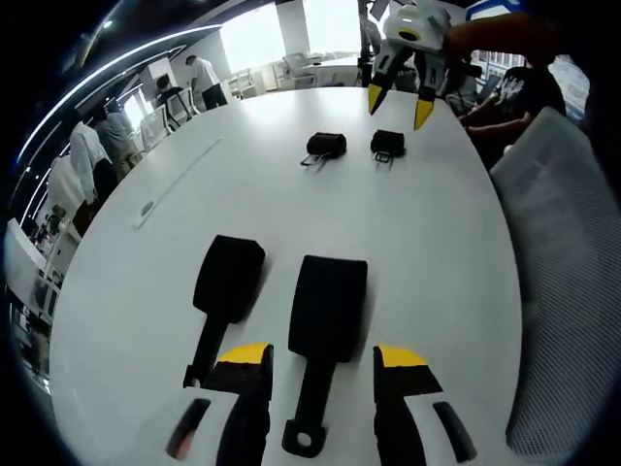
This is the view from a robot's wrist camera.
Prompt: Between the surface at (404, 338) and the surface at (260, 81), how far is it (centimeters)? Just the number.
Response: 454.0

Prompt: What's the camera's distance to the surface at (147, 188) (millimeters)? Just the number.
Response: 368

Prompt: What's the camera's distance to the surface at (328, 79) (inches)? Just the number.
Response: 64.9

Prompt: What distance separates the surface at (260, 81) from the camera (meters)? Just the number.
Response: 2.966

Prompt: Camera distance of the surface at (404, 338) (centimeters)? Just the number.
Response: 14.3

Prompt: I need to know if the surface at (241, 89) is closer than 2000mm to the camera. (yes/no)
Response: No.

